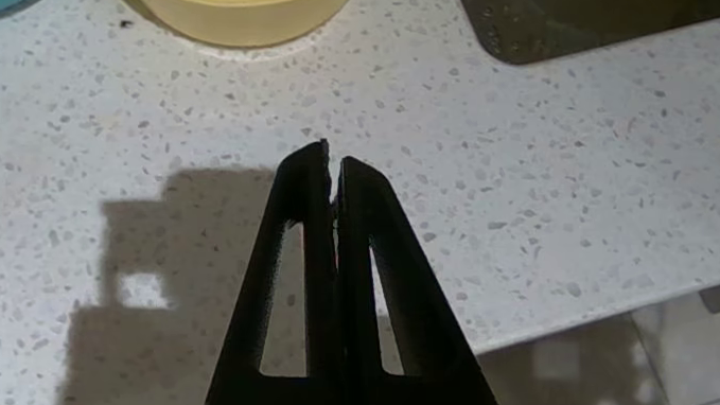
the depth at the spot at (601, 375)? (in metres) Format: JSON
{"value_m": 1.123}
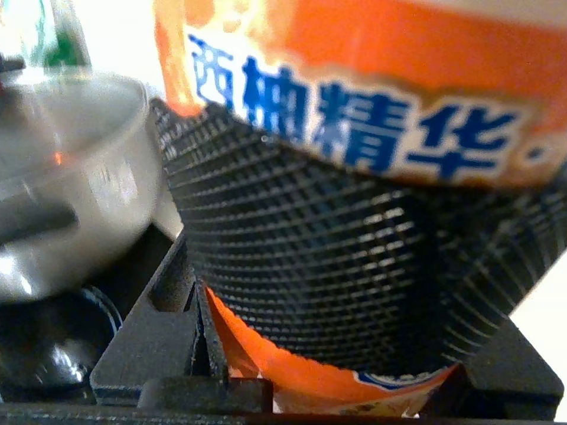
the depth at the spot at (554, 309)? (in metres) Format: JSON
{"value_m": 0.236}
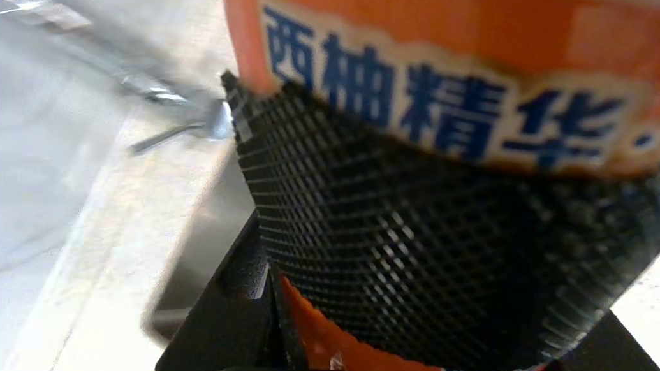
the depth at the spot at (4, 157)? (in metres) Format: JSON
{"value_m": 0.405}
